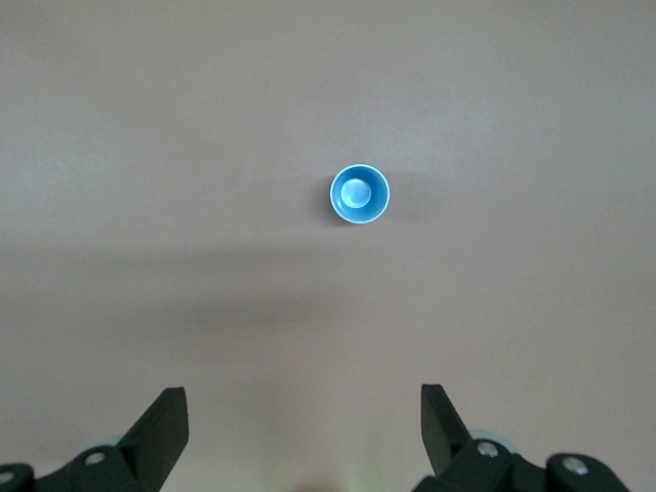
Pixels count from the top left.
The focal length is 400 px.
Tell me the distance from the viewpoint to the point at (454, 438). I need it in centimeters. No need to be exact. In camera coordinates, the point at (454, 438) has a depth of 11 centimeters.
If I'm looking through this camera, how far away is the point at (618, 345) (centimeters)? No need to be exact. The z-distance from the camera to the point at (618, 345) is 65 centimeters.
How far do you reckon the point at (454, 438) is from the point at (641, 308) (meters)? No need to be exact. The point at (641, 308) lies at a distance from the point at (454, 438) of about 0.71 meters.
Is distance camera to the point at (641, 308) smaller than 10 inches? no
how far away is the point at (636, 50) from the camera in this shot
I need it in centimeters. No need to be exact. From the viewpoint of this photo, the point at (636, 50) is 58 centimeters away.
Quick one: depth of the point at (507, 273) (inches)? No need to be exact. The distance from the camera to the point at (507, 273) is 25 inches.
